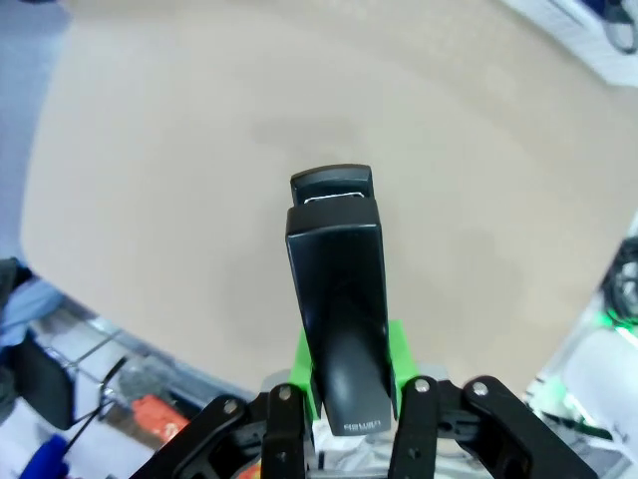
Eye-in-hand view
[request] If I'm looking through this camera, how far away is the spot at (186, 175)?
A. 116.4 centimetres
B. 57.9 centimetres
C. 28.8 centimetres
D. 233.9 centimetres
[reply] C. 28.8 centimetres
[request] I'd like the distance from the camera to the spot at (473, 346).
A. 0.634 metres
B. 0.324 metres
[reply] B. 0.324 metres
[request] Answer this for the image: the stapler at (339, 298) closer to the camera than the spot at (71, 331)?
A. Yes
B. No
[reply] A. Yes
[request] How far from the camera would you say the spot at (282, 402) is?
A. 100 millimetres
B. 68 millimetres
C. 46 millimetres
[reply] A. 100 millimetres
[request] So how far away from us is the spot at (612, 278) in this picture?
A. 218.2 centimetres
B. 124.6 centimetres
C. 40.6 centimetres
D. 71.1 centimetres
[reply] C. 40.6 centimetres
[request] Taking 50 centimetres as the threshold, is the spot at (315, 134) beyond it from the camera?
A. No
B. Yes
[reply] A. No
